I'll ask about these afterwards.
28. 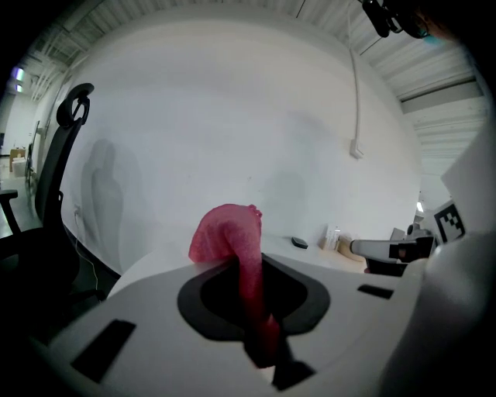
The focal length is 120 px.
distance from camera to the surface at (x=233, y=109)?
0.42 metres
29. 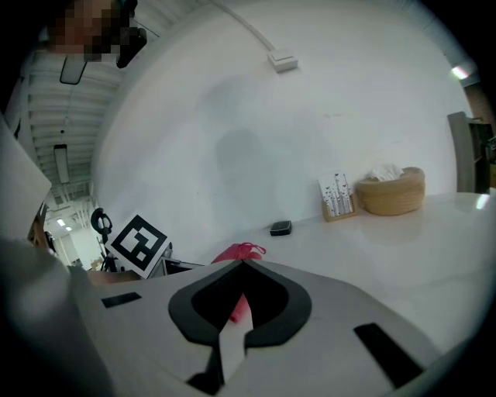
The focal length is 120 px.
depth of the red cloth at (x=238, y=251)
0.22 metres
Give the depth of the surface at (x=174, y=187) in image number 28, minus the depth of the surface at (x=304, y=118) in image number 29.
0.13 metres
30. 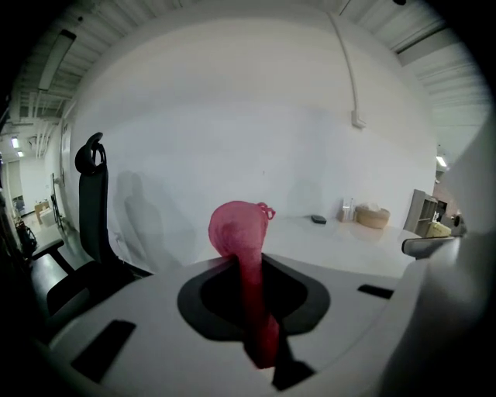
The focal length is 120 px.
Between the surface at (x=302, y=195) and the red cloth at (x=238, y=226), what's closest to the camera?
the red cloth at (x=238, y=226)
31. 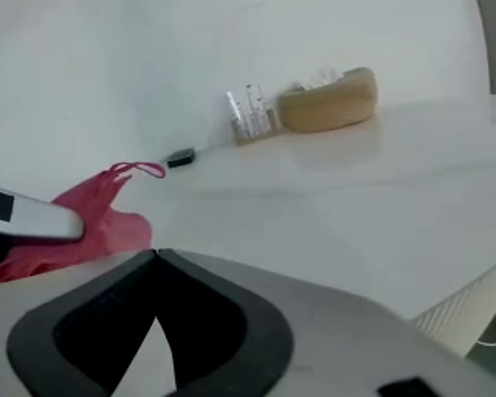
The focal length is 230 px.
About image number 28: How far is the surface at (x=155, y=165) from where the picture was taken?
0.42 metres
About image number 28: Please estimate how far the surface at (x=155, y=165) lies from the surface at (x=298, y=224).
0.70 metres
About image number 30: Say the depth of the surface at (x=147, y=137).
0.49 metres
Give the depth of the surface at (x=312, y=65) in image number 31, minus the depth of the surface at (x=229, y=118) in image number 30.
0.08 metres
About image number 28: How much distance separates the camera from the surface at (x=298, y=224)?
0.52 metres
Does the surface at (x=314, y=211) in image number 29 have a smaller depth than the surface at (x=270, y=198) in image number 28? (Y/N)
Y
